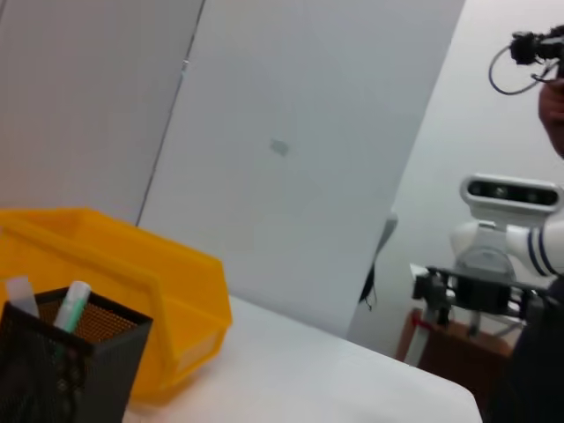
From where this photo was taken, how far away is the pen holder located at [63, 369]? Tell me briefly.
Somewhere near 13.3 inches.

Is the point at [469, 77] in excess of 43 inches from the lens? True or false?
True.

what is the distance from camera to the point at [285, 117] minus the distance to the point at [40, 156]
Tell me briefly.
Around 9.4 inches deeper.

